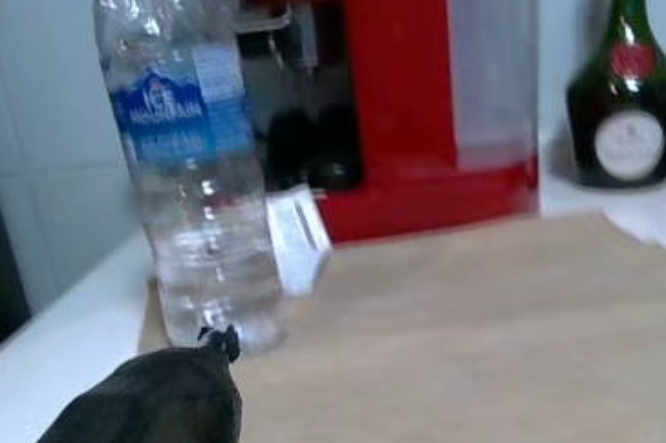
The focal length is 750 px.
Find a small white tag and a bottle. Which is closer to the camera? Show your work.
Small white tag: pixel (302, 244), depth ≈ 46.4 cm
Bottle: pixel (169, 50), depth ≈ 31.0 cm
Comparison: 31.0 < 46.4
Answer: bottle
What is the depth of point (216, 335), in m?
0.359
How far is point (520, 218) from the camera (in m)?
0.518
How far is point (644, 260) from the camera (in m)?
0.428
